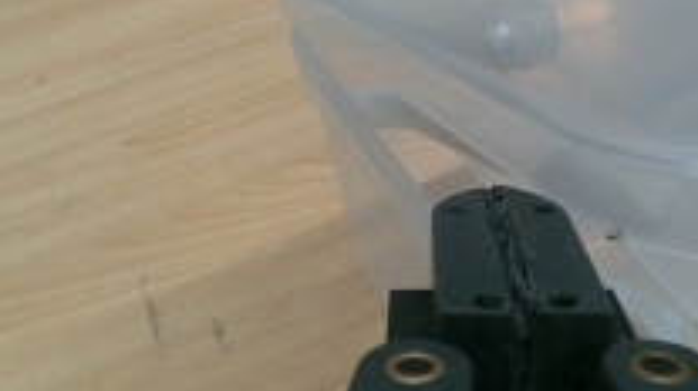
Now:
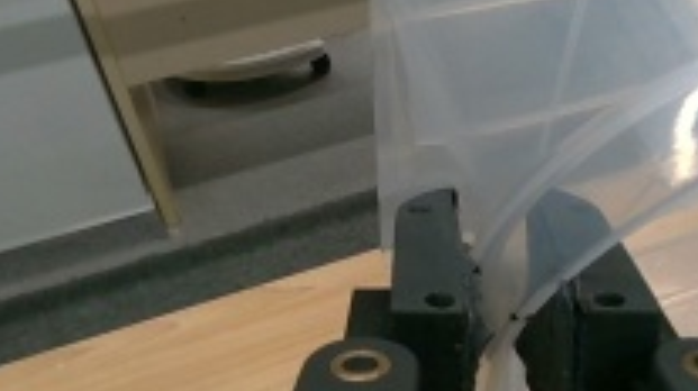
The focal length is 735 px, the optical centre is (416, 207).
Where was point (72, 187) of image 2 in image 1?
out of view
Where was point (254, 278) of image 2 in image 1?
hidden
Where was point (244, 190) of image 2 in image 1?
hidden
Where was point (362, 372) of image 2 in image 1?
on the gripper
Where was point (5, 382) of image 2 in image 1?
out of view
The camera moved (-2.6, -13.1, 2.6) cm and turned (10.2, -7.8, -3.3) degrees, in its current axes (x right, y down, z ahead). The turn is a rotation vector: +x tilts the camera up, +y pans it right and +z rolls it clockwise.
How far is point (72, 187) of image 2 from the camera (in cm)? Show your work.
Same point in image 1: out of view, so can't triangulate
Estimated depth ~ 136.9 cm
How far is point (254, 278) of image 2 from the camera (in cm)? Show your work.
Same point in image 1: hidden, so can't triangulate
Estimated depth ~ 137.5 cm
